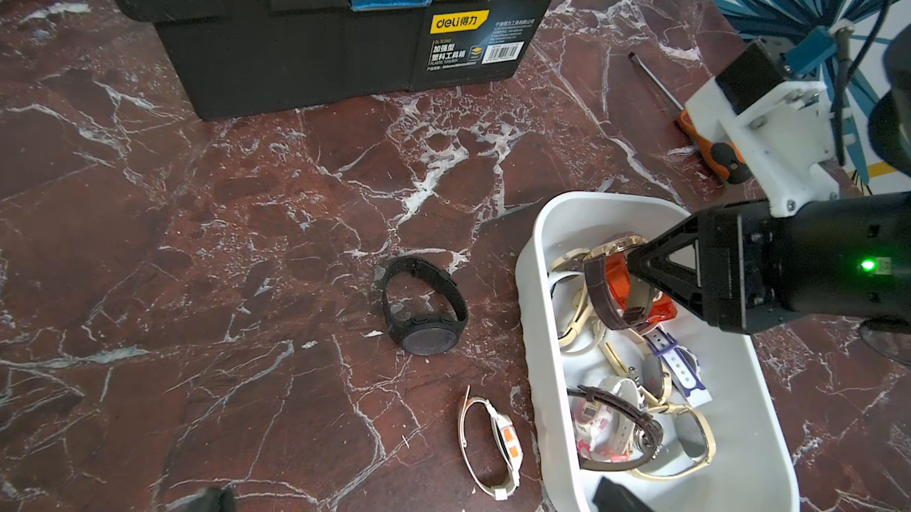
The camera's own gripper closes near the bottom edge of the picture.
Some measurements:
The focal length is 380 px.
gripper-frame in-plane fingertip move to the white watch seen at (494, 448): 6.1 centimeters right, then 14.4 centimeters down
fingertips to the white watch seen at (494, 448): 21.1 centimeters
